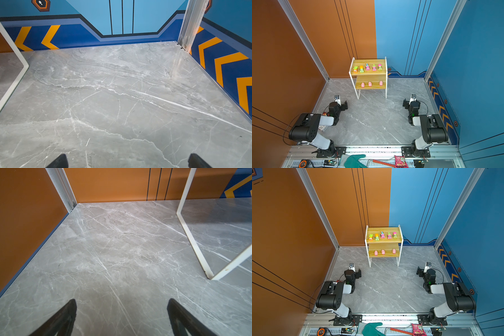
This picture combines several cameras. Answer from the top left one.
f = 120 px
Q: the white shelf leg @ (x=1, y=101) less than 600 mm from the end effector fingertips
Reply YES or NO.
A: YES
